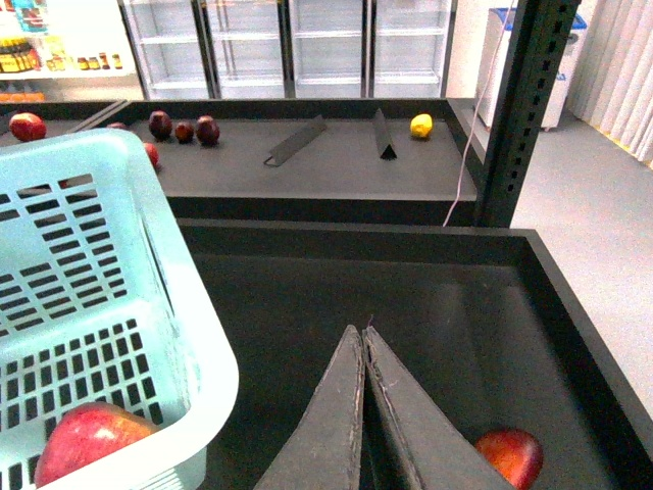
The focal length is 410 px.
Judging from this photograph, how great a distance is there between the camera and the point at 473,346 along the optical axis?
2.011 ft

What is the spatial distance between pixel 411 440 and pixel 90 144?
35.8 cm

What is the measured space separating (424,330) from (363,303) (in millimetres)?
112

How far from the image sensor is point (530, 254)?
709mm

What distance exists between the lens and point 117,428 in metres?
0.290

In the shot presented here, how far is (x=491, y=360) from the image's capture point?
0.590 metres

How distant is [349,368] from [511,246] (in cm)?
74.6

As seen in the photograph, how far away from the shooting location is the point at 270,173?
44.11 inches

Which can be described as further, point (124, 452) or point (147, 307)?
point (147, 307)

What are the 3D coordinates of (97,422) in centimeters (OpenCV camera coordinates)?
(-16.4, 12.4, 28.9)

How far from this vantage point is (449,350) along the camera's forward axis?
60.8cm

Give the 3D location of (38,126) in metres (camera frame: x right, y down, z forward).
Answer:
(-0.956, -0.411, 1.336)

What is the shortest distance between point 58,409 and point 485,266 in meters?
0.687

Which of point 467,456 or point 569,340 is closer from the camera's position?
point 467,456

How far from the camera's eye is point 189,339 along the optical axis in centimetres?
20.7

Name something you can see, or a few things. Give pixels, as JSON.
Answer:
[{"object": "dark bin", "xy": [305, 297]}]

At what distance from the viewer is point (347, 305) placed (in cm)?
69.0

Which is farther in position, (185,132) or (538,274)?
(185,132)
